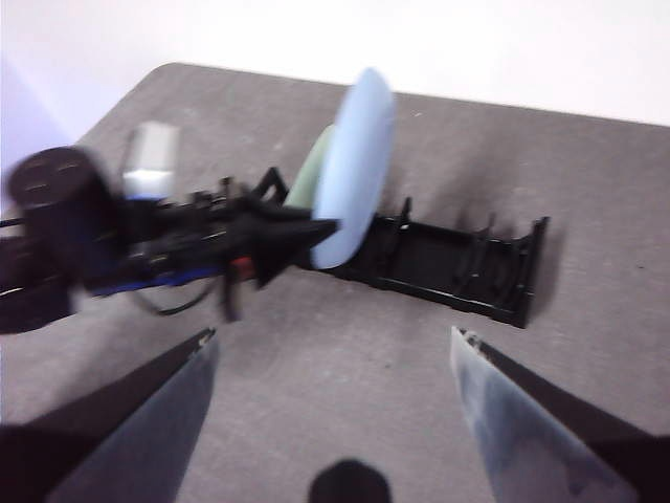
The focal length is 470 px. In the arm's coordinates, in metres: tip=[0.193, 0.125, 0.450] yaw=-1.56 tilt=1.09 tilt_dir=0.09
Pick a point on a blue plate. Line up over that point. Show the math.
Blue plate: at (355, 169)
Going straight down, the gripper lands: below the image
Gap right in the image: about -0.013 m
Gap up in the image: about 0.274 m
Image right, in the arm's axes = (cos(yaw), sin(yaw)) = (cos(-1.56), sin(-1.56)) = (0.011, -1.000)
Image up, in the arm's axes = (-sin(yaw), cos(yaw)) = (1.000, 0.011)
Move = gap right * image right + gap up * image up = -0.013 * (0.011, -1.000) + 0.274 * (1.000, 0.011) = (0.274, 0.016) m
New position = tip + move = (0.193, 0.125) + (0.274, 0.016) = (0.467, 0.141) m
Length of the move = sqrt(0.274^2 + 0.016^2) = 0.274 m
Lined up before moving (within 0.02 m)? 0.274 >= 0.02, so no
